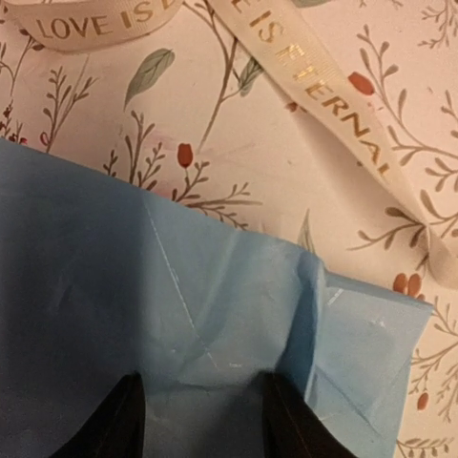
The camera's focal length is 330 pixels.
* **the cream ribbon at (x=329, y=95) lateral side vs the fingertips:** Right
* **end effector advance needed to reach the cream ribbon at (x=329, y=95):** 5.1 centimeters
